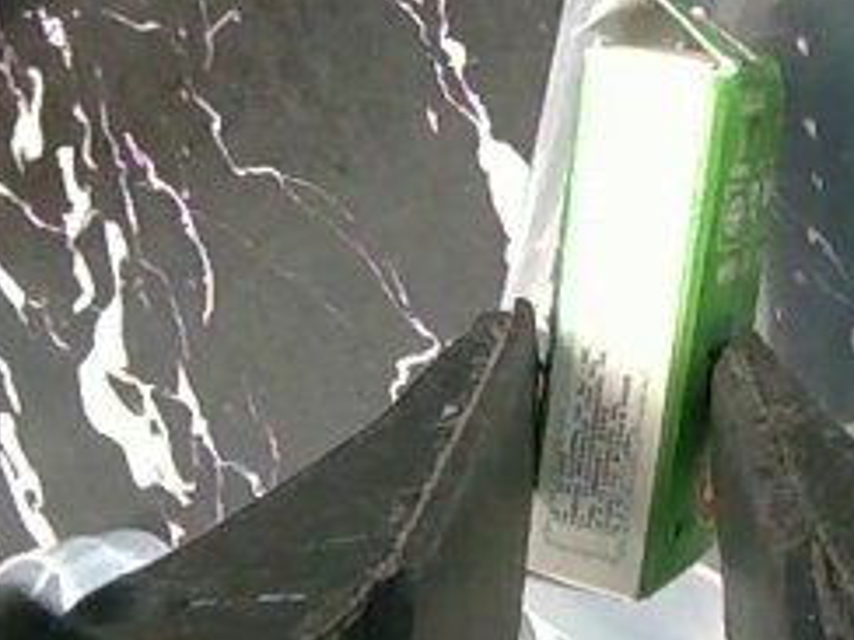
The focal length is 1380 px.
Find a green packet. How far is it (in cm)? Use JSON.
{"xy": [673, 148], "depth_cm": 13.8}
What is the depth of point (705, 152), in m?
0.137
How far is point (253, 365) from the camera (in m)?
0.256
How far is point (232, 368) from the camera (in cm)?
26.0
